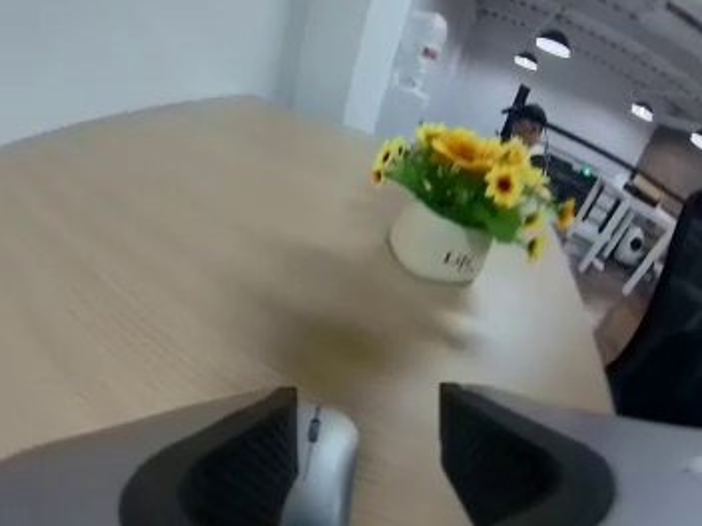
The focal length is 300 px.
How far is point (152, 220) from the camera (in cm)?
30.9
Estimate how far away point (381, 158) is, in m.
0.32
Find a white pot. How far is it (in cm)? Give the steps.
Pixel: (433, 248)
Edge pixels: (392, 226), (480, 268)
Apparent span = sqrt((480 - 392)**2 + (268 - 226)**2) = 98 px
Physical span ~ 11.8 cm
Depth = focal length * physical span / apparent span = 300 * 11.8 / 98 = 36.1 cm
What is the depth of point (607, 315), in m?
2.07
